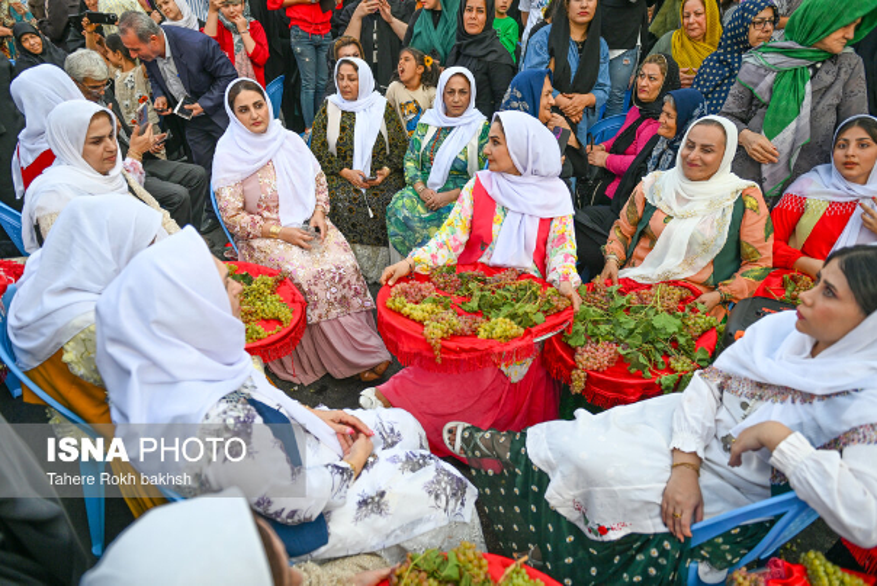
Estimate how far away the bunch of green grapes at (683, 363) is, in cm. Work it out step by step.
Edges: (669, 365), (698, 365)
Actual size ~ 12.7 cm
Apparent size = 698 - 669 = 29 px
Focal length ~ 570 px
Distance from the camera = focal length * actual size / apparent size = 570 * 12.7 / 29 = 249.6 cm
